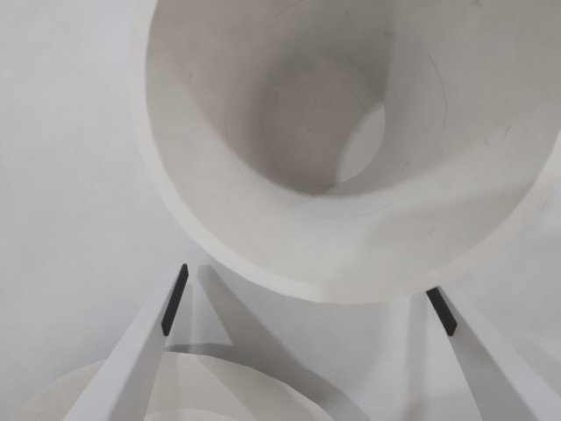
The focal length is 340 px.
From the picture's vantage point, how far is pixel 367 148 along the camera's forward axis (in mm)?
124

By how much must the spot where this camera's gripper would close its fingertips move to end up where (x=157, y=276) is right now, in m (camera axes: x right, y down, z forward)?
(-0.060, 0.005, 0.013)

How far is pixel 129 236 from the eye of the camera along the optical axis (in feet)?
0.460

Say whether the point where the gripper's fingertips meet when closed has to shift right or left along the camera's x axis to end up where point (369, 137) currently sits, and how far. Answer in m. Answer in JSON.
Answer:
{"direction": "right", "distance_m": 0.024}

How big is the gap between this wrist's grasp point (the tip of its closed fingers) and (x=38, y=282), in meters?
0.115

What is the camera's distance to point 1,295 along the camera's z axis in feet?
0.488

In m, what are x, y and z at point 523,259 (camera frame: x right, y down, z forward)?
(0.094, 0.019, 0.132)

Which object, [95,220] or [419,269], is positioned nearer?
[419,269]

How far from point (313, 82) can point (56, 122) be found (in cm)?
10.1

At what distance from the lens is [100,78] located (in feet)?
0.427

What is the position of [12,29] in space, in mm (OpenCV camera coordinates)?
(-102, -69, 129)

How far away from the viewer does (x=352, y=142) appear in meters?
0.124

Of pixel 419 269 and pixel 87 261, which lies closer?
pixel 419 269

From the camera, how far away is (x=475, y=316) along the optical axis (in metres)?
0.102

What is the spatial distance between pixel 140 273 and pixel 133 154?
4.9cm

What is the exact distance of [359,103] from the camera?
122 millimetres

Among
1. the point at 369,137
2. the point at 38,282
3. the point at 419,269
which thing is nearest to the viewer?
the point at 419,269

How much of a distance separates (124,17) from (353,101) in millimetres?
90

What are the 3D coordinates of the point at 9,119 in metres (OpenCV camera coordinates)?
(-0.108, -0.036, 0.135)

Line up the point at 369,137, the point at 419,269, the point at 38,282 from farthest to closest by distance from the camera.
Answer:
the point at 38,282 → the point at 369,137 → the point at 419,269

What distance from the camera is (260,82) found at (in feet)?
0.361

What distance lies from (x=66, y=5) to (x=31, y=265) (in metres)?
0.105

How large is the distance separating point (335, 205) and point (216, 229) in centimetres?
5.1

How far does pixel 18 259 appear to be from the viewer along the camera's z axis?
145 millimetres

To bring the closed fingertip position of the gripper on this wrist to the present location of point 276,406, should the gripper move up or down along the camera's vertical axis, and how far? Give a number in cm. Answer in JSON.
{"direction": "down", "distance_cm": 5.4}

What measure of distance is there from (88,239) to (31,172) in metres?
0.035
